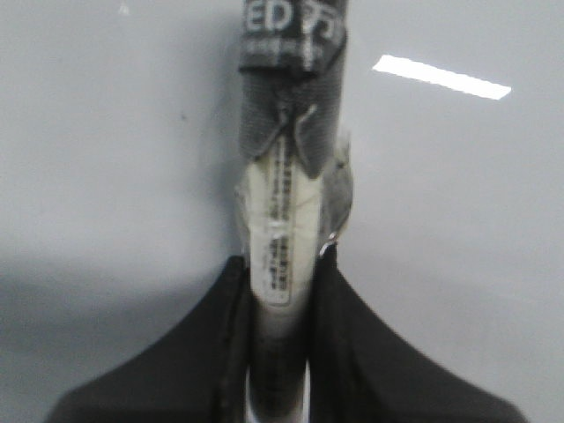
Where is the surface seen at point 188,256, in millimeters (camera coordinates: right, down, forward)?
(-28, 19, 131)

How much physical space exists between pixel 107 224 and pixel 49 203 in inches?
0.69

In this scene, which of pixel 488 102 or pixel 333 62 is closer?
pixel 333 62

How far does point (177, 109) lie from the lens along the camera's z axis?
4.67 inches

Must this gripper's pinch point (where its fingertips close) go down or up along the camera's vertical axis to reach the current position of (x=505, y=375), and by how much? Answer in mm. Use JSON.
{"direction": "down", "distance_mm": 24}

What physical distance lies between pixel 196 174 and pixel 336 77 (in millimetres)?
56

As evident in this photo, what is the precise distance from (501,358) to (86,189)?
0.136 metres

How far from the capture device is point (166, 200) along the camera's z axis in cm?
12.5

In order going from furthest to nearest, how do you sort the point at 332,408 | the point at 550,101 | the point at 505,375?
the point at 505,375 → the point at 550,101 → the point at 332,408

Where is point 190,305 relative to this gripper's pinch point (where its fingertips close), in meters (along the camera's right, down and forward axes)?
(-0.029, 0.002, 0.022)

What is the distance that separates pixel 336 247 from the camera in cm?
12.0

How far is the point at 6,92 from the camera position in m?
0.120

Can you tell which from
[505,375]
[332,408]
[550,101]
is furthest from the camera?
[505,375]

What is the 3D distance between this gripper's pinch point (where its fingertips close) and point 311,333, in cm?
1.6

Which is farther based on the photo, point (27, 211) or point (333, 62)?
point (27, 211)

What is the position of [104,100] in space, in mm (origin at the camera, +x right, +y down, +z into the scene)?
(-48, -25, 119)

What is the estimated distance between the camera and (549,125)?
116 millimetres

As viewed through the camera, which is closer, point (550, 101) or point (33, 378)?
point (550, 101)

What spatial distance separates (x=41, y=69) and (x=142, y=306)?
74mm

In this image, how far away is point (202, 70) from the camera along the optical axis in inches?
4.54

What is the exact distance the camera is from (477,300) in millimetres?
131

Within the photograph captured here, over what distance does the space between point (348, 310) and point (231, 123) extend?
61 mm

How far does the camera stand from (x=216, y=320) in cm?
8.0

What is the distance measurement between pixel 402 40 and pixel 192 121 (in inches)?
2.31

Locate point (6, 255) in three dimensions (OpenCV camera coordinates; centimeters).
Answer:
(-8.3, 1.9, 13.2)

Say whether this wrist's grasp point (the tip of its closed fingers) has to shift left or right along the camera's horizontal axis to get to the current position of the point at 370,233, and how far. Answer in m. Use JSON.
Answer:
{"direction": "right", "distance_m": 0.026}

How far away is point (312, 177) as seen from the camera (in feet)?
0.291
